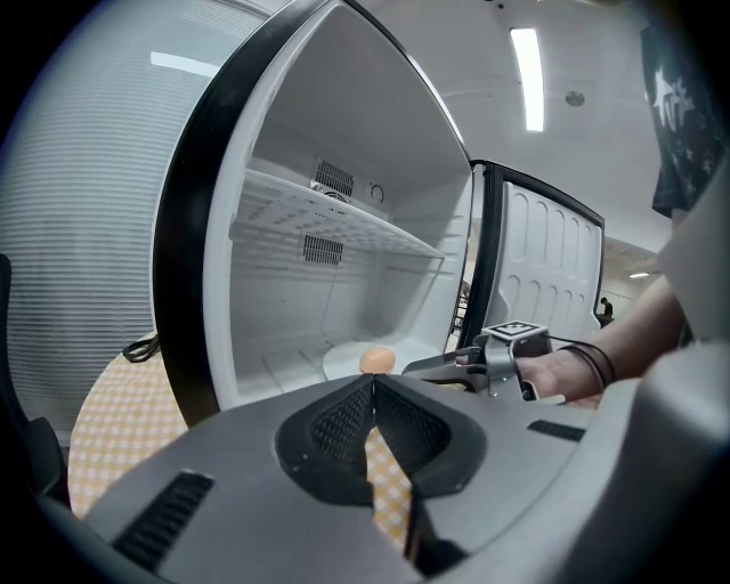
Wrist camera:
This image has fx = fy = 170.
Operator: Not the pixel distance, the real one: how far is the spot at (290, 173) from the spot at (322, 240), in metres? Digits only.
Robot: 0.134
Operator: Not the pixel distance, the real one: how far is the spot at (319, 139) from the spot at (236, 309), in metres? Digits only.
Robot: 0.326
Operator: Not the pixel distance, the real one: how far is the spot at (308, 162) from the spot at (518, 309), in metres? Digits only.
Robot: 0.510
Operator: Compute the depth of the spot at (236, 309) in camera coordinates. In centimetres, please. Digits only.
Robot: 23.5
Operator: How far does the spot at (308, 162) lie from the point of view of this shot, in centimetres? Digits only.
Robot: 26.2
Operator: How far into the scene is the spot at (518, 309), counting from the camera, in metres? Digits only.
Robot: 0.296
